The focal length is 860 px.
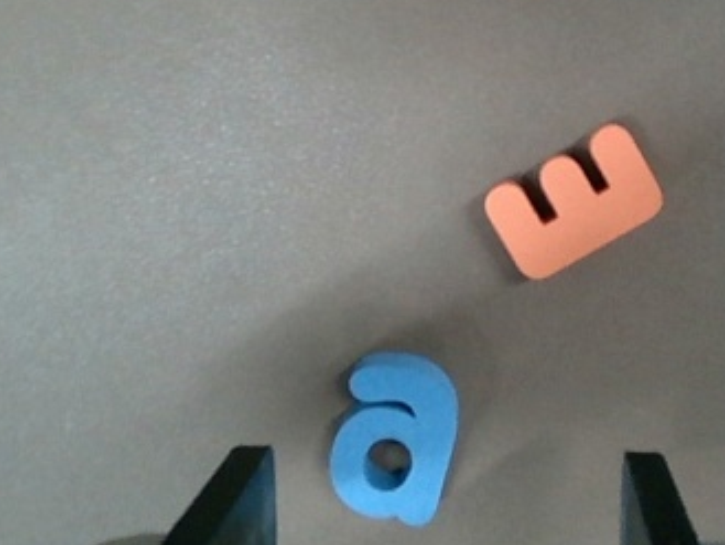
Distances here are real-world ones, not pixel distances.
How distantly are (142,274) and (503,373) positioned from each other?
0.077 m

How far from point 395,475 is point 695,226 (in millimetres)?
82

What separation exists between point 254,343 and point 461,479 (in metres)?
0.053

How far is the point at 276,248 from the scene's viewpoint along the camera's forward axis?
18.0 cm

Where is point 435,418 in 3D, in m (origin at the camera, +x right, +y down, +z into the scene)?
(0.015, 0.029, 0.177)

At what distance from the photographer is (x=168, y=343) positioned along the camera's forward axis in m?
0.188

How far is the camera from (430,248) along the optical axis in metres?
0.176

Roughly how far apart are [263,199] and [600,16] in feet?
0.252

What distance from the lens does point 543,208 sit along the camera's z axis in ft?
0.557

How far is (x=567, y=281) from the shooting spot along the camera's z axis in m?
0.173

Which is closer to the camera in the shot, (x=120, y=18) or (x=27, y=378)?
(x=120, y=18)

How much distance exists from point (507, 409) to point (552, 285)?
28 mm

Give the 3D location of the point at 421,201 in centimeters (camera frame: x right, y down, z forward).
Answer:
(1.2, -1.4, 17.4)

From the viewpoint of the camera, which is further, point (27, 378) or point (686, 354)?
point (27, 378)

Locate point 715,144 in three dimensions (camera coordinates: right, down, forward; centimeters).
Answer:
(7.1, -2.5, 16.2)

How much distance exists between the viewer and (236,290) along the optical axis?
183mm

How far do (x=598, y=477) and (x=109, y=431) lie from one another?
4.12 inches

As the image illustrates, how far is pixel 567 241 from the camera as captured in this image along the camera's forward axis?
0.538 feet

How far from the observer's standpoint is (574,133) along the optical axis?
0.544ft

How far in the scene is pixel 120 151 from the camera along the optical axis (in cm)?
17.9
